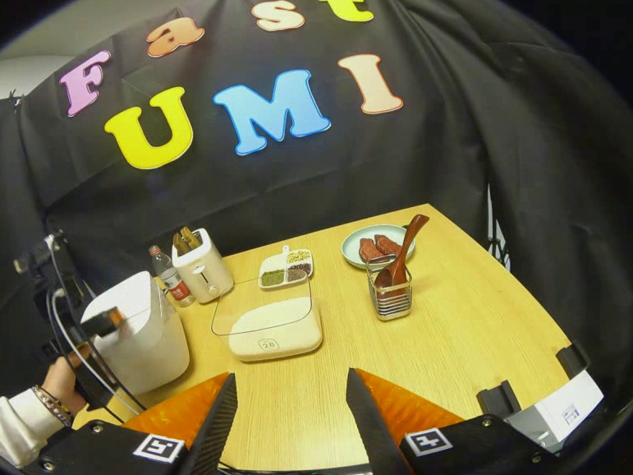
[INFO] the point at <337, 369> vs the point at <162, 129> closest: the point at <337, 369>
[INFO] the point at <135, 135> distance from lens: 70.3 centimeters
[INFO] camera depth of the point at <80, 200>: 71.3 centimeters
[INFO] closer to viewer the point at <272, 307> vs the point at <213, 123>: the point at <272, 307>
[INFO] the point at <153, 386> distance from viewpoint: 36.9 centimeters
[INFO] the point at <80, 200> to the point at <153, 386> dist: 87.4 centimeters
